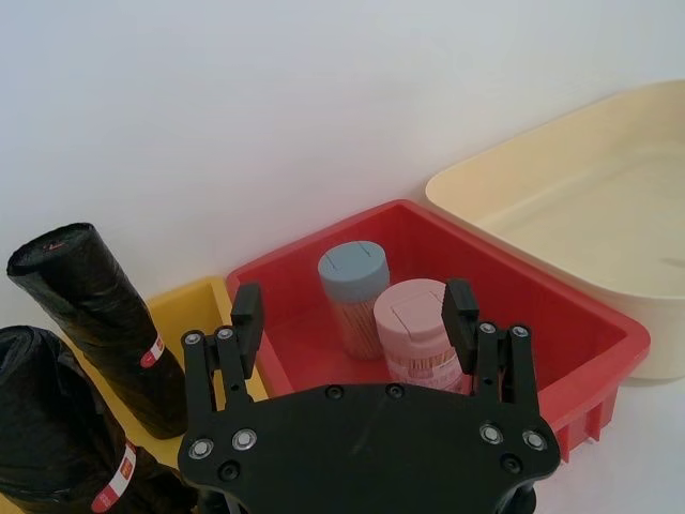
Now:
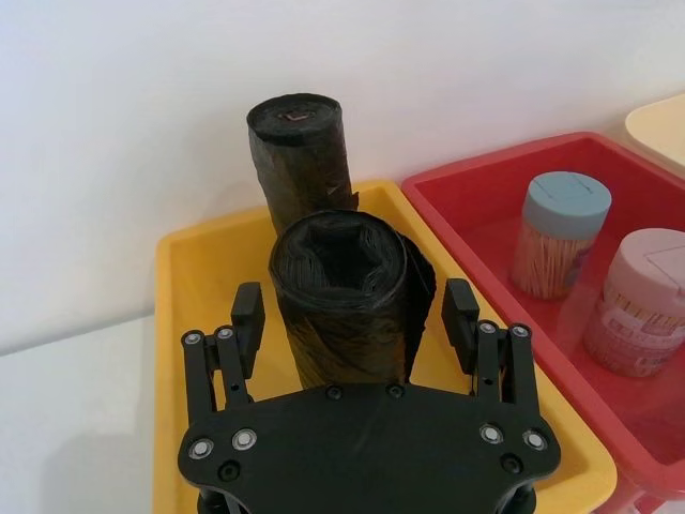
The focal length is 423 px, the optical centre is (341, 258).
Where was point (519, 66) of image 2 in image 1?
[308, 161]
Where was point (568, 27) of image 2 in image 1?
[341, 123]
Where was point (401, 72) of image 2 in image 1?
[191, 186]
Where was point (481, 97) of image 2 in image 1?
[280, 192]
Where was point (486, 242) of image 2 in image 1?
[329, 314]
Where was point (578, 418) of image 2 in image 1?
hidden
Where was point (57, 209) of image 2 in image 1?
out of view
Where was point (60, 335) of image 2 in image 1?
out of view
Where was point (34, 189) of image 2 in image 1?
out of view
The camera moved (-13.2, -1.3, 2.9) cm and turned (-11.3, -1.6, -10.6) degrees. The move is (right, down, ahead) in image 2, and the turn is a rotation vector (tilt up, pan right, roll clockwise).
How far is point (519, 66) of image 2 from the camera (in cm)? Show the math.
Match in image 1: (308, 161)
Lens distortion: small
Corrected for the turn = (308, 161) rotated by (11.3, 1.6, 10.6) degrees = (346, 65)
Disparity in x = 346 - 519 = -173 px
Pixels from centre = 346 - 341 = 5 px
Depth = (focal length · move right - pixels from centre · move ahead) / disparity = (423 · (-13.2) - 5 · 2.9) / (-173) = (-5583.6 - 14.5) / (-173) = -5598.1 / (-173) = 32.4 cm
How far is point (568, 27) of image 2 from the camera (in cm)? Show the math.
Match in image 1: (341, 123)
Lens distortion: small
Corrected for the turn = (341, 123) rotated by (11.3, 1.6, 10.6) degrees = (389, 28)
Disparity in x = 389 - 568 = -179 px
Pixels from centre = 389 - 341 = 48 px
Depth = (focal length · move right - pixels from centre · move ahead) / disparity = (423 · (-13.2) - 48 · 2.9) / (-179) = (-5583.6 - 139.2) / (-179) = -5722.8 / (-179) = 32.0 cm
